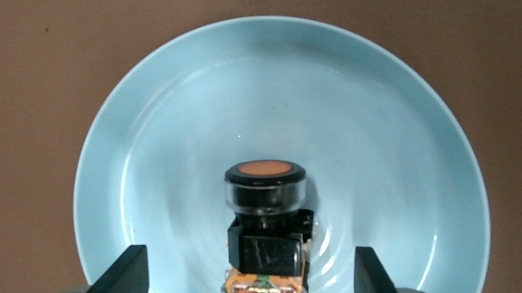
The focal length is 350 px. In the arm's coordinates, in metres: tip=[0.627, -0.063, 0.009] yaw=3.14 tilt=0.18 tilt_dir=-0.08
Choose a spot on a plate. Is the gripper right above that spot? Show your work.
Plate: pixel (162, 110)
Spot straight below the gripper: (251, 265)
Error right in the picture ≈ -0.043 m
Error up in the picture ≈ 0.073 m
Picture right, in the arm's axes = (cos(yaw), sin(yaw)) = (cos(3.14), sin(3.14)) = (-1.000, 0.002)
Picture up, in the arm's axes = (-sin(yaw), cos(yaw)) = (-0.002, -1.000)
Move = error right × picture right + error up × picture up = -0.043 × (-1.000, 0.002) + 0.073 × (-0.002, -1.000) = (0.043, -0.073) m
New position = tip + move = (0.627, -0.063) + (0.043, -0.073) = (0.670, -0.136) m
Length of the move = √(0.043² + (-0.073)²) = 0.085 m
Lined up (within 0.02 m)? 0.085 ≥ 0.02, so no
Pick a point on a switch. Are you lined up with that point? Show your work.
Switch: pixel (264, 246)
Spot straight below the gripper: (251, 265)
Error right in the picture ≈ 0.011 m
Error up in the picture ≈ 0.017 m
Picture right, in the arm's axes = (cos(yaw), sin(yaw)) = (cos(3.14), sin(3.14)) = (-1.000, 0.002)
Picture up, in the arm's axes = (-sin(yaw), cos(yaw)) = (-0.002, -1.000)
Move = error right × picture right + error up × picture up = 0.011 × (-1.000, 0.002) + 0.017 × (-0.002, -1.000) = (-0.011, -0.017) m
New position = tip + move = (0.627, -0.063) + (-0.011, -0.017) = (0.616, -0.080) m
Length of the move = √((-0.011)² + (-0.017)²) = 0.02025 m
Lined up (within 0.02 m)? 0.02025 ≥ 0.02, so no
